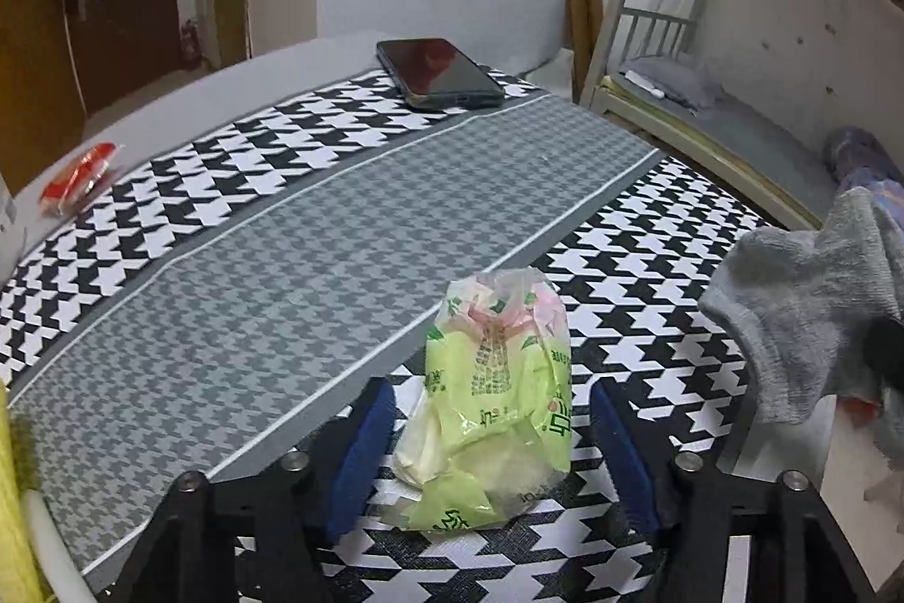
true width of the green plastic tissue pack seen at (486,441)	4.1 centimetres
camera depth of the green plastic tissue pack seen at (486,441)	9.4 centimetres
